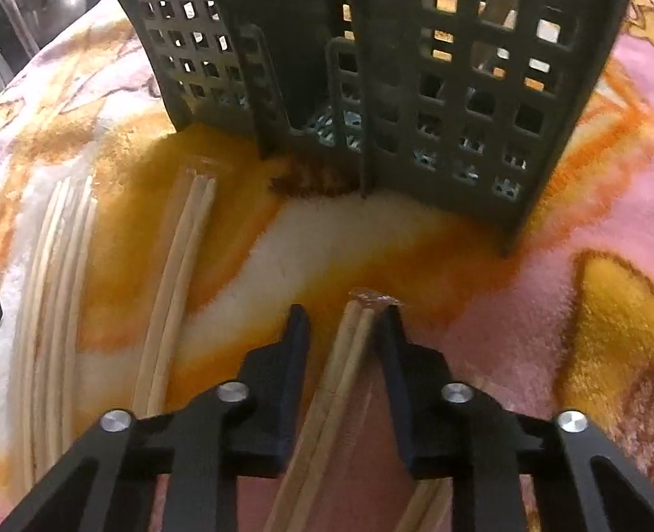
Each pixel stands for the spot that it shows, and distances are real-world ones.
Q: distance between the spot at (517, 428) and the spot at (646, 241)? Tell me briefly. 112 mm or so.
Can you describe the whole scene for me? Several pairs of pale wooden sticks, some visibly in clear wrappers, lie on a fuzzy, multicoloured patterned cloth. A dark plastic container with rows of square holes stands at the top, and two black gripper jaws reach in from the bottom edge.
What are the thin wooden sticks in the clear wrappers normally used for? They look like disposable chopsticks, which are used for picking up and eating food.
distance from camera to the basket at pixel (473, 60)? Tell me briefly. About 83 mm from the camera.
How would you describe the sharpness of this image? Somewhat soft and grainy
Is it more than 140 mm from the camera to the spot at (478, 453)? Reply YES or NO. NO.
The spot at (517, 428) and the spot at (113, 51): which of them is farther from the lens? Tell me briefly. The spot at (113, 51) sits farther back.
